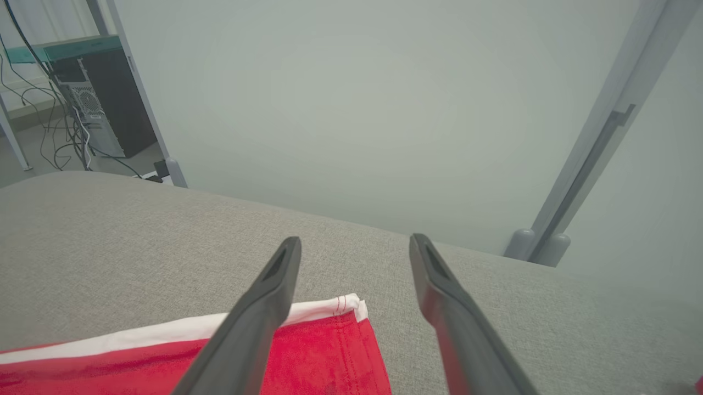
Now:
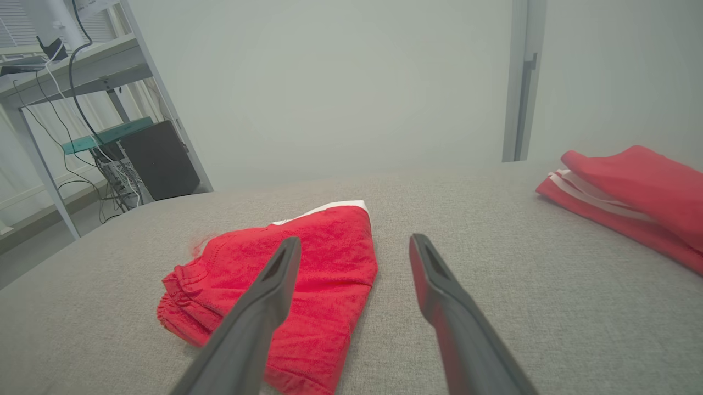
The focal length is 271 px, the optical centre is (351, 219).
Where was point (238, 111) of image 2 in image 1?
[211, 65]
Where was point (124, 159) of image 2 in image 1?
[85, 82]
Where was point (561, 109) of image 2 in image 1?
[633, 188]
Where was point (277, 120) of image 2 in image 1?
[260, 92]
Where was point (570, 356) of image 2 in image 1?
out of view
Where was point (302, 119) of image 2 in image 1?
[293, 100]
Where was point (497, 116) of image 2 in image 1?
[548, 171]
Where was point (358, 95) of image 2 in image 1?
[373, 89]
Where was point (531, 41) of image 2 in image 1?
[634, 86]
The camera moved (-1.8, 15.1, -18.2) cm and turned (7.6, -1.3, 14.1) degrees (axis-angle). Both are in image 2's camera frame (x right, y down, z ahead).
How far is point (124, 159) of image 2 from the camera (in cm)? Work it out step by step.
In image 1: (85, 82)
Lens distortion: too large to triangulate
Estimated depth ≈ 123.5 cm
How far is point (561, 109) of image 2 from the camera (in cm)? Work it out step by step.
In image 1: (633, 188)
Lens distortion: too large to triangulate
Estimated depth ≈ 65.2 cm
